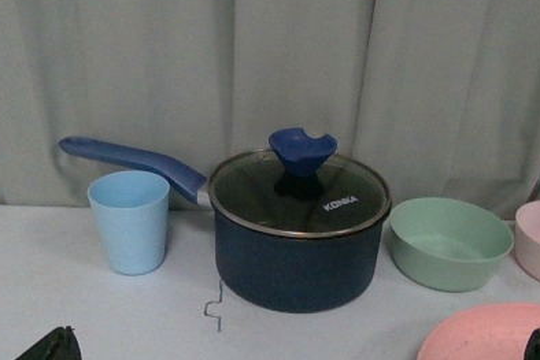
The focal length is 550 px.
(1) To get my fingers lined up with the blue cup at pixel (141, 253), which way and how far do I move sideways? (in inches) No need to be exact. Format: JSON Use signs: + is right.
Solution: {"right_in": -4}
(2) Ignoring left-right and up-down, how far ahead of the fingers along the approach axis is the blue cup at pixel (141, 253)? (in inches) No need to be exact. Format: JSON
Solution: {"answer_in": 14}
